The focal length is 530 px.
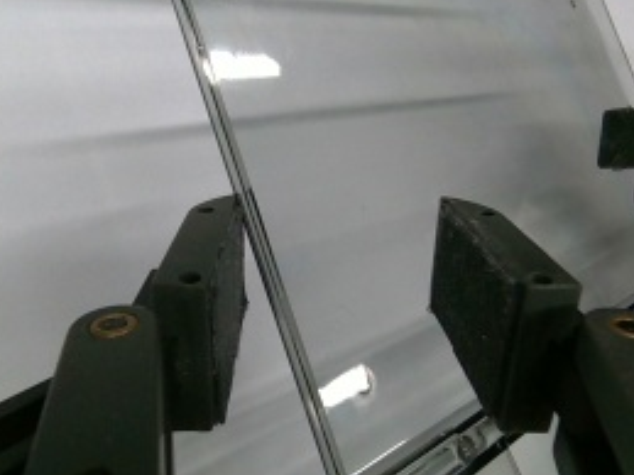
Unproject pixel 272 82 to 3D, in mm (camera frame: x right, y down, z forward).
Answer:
(-15, -52, 178)

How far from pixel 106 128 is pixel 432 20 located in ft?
0.529

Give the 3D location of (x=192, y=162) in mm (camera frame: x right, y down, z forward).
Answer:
(-36, -21, 153)

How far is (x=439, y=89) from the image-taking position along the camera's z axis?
0.739 ft

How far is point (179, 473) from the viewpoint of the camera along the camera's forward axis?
0.394 ft

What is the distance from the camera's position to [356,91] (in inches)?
7.73

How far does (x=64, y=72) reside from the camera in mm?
143

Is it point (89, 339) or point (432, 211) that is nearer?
point (89, 339)

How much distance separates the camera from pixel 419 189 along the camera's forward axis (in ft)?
0.642

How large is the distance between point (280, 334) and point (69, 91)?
0.086 m

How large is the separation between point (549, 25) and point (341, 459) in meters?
0.279

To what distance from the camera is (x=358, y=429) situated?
141 millimetres

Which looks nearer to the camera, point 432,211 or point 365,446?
point 365,446

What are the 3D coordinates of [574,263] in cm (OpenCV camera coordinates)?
(11.1, 1.1, 23.1)

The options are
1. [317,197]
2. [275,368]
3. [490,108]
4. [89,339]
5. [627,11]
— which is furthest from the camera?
[627,11]

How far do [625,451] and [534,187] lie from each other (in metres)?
0.196

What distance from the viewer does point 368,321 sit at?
16.0cm

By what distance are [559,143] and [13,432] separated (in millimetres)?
263

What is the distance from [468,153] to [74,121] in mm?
151

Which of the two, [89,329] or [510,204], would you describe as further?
[510,204]

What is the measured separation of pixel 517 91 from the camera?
0.856 ft

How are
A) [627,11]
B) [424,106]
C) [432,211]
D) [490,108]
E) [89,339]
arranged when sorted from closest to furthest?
[89,339] < [432,211] < [424,106] < [490,108] < [627,11]

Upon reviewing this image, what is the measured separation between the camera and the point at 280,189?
16.3 centimetres
